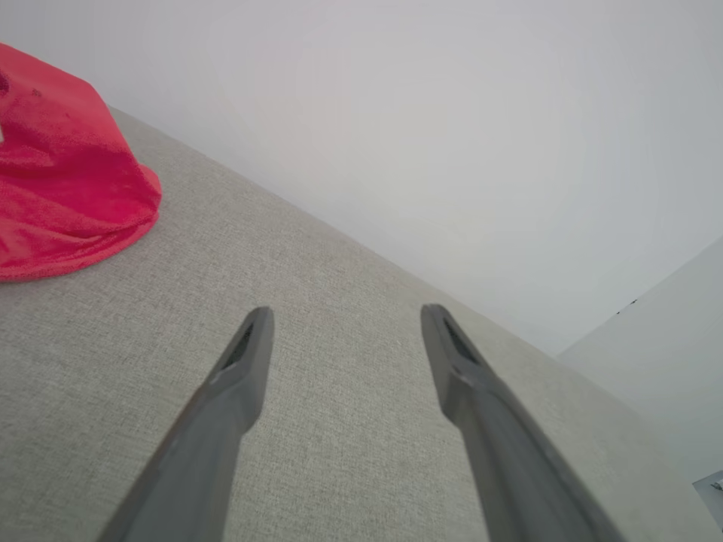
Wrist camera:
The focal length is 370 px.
Input: how far away is the spot at (446,444) from the camera in this shot
Use cm.
Output: roughly 27.7 centimeters
Input: What is the depth value of the spot at (692,380), in cm?
Output: roughly 100.1 centimeters
Input: Figure out the depth difference between the spot at (718,221) and the closer spot at (166,397)
Use cm.
Output: roughly 45.6 centimeters
Input: i need the depth for the spot at (700,302)
Use cm.
Output: roughly 83.5 centimeters
Input: Tell me the distance from the viewpoint to the spot at (487,388). Use cm.
Output: roughly 7.4 centimeters
